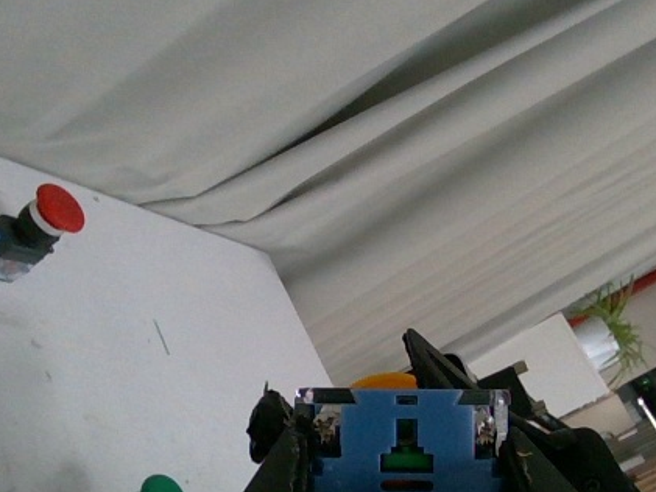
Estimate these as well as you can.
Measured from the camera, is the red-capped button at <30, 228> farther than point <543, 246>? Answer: no
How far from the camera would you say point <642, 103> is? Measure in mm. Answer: Roughly 847 millimeters from the viewpoint.
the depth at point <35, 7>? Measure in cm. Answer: Roughly 38.3 centimeters.
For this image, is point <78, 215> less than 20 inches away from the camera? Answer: yes
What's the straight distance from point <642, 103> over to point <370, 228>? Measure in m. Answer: That's roughly 0.417 meters.
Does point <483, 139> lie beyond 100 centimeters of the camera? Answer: no
